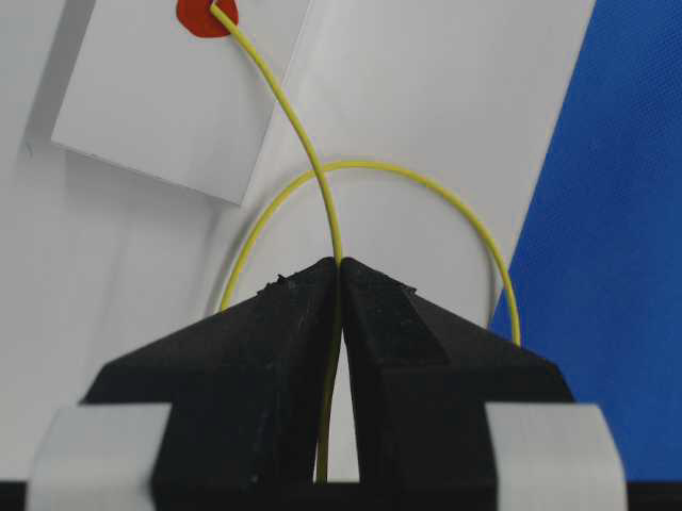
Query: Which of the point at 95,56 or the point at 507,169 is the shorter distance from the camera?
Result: The point at 95,56.
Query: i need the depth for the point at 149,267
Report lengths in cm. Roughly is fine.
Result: 20 centimeters.
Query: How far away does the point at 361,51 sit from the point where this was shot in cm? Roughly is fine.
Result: 21 centimeters.
